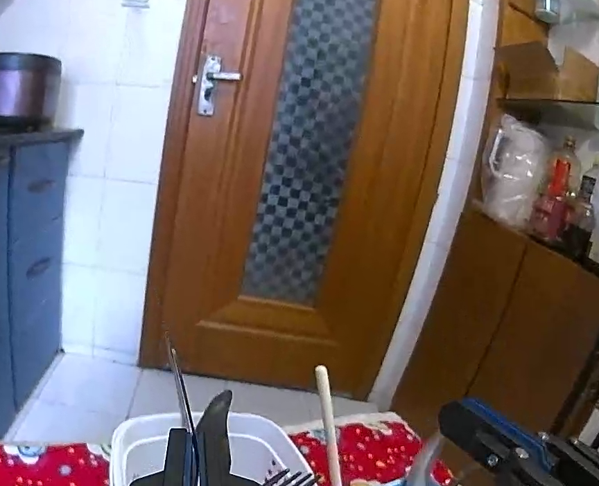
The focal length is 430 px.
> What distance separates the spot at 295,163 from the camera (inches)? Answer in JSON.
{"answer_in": 51.2}
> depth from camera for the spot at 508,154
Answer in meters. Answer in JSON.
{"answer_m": 1.124}
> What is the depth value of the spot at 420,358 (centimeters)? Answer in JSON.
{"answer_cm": 133.2}
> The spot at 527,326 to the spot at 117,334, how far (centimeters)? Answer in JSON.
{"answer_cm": 127.0}
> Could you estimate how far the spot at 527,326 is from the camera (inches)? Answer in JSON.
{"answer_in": 35.2}
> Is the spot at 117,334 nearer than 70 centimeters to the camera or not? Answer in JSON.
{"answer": false}
